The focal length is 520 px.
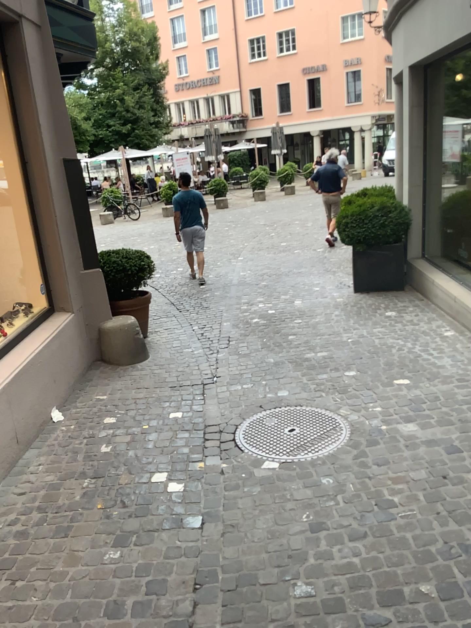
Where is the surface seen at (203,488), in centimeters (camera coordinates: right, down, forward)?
(-17, 98, 282)

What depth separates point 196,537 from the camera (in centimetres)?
244

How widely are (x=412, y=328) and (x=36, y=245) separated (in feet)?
11.4

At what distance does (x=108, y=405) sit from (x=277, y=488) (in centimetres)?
170

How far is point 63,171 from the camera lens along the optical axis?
4.41 metres

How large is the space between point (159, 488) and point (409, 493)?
130cm

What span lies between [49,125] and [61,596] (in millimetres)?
3515

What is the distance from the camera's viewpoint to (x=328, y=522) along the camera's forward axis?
2416 millimetres

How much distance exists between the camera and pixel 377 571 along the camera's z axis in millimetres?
2078

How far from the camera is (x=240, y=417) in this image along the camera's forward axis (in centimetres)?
361

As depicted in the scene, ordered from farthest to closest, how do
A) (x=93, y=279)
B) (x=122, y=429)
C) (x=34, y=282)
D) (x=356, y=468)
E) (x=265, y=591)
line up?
(x=93, y=279) > (x=34, y=282) > (x=122, y=429) > (x=356, y=468) > (x=265, y=591)

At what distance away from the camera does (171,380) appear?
439cm

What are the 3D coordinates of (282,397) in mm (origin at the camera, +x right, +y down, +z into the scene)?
(352, 668, 3836)

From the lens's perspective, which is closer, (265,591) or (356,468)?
(265,591)

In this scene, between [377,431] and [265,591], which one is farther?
[377,431]

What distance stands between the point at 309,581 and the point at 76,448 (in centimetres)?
180

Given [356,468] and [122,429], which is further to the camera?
[122,429]

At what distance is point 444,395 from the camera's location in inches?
140

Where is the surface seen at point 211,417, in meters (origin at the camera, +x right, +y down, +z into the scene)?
(-0.17, 0.77, 3.66)

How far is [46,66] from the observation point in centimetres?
423

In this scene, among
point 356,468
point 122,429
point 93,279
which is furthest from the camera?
point 93,279

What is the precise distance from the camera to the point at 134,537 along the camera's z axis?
246cm

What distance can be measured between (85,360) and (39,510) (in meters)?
2.16
